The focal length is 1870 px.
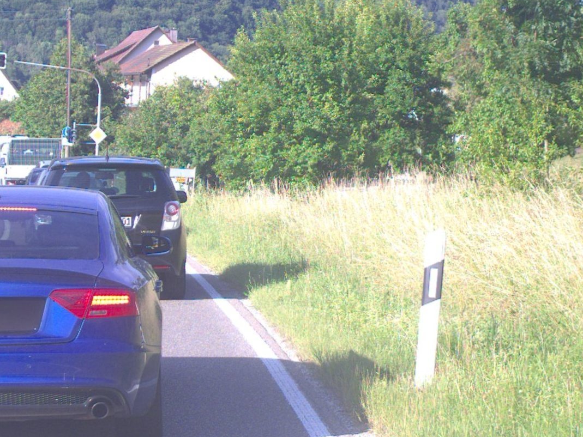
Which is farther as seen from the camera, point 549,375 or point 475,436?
point 549,375

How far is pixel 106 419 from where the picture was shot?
9.13m

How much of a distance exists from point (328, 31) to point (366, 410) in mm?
41785

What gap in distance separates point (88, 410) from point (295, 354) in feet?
20.5

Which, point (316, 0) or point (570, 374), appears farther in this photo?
point (316, 0)

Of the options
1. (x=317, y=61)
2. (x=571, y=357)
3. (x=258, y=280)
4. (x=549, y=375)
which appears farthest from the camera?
(x=317, y=61)

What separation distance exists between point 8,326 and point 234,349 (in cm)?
646

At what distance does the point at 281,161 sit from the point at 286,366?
124ft

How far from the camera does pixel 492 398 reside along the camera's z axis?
10.4 meters

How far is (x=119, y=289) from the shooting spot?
29.8 ft

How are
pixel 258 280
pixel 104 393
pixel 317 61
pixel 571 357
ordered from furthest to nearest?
pixel 317 61, pixel 258 280, pixel 571 357, pixel 104 393

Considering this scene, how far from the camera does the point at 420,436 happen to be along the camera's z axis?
9.65 meters

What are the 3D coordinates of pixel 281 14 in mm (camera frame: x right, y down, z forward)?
(-281, -5893, 54424)

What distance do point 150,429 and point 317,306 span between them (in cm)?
864

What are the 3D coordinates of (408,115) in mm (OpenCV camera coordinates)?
(4059, -3571, 65229)

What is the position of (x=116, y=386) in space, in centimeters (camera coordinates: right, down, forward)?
(-84, 80, 895)

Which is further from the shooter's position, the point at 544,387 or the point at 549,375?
the point at 549,375

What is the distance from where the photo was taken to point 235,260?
2698 centimetres

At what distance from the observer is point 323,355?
14.4 m

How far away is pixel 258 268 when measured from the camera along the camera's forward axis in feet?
80.9

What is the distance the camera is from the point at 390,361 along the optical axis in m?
13.0

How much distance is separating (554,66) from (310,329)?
52.4 feet

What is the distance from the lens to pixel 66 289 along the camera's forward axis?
8.97 m
